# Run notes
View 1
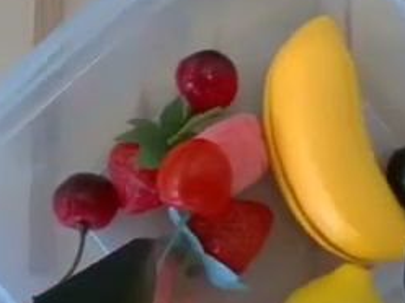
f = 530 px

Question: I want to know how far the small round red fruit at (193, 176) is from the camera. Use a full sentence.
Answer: The small round red fruit at (193, 176) has a depth from the camera of 17.8 centimetres.

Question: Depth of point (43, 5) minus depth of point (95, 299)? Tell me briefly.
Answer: The extra depth of point (43, 5) over point (95, 299) is 16.4 centimetres.

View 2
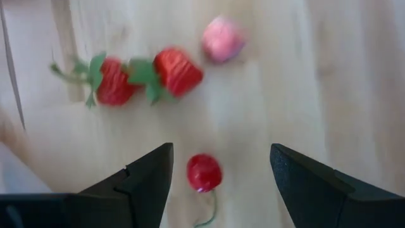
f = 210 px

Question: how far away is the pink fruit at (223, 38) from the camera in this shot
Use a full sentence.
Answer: The distance between the lens and the pink fruit at (223, 38) is 13.9 centimetres.

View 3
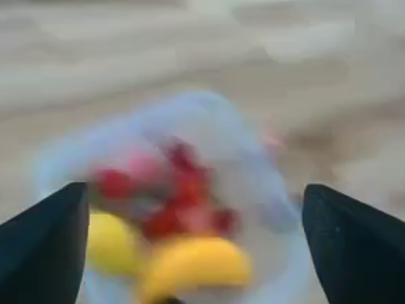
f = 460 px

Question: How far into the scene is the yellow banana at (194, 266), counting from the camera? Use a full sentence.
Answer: The camera's distance to the yellow banana at (194, 266) comes out to 38.2 centimetres.

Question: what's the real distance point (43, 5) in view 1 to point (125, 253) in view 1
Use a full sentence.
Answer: The vector from point (43, 5) in view 1 to point (125, 253) in view 1 has a length of 17.5 centimetres.

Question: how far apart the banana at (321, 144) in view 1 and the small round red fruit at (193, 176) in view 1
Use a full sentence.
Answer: distance from the banana at (321, 144) in view 1 to the small round red fruit at (193, 176) in view 1 is roughly 4.5 centimetres

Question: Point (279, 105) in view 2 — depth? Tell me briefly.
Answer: The depth of point (279, 105) in view 2 is 16.3 centimetres.

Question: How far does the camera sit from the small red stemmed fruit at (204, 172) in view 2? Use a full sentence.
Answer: The estimated depth of the small red stemmed fruit at (204, 172) in view 2 from the camera is 14.4 centimetres.

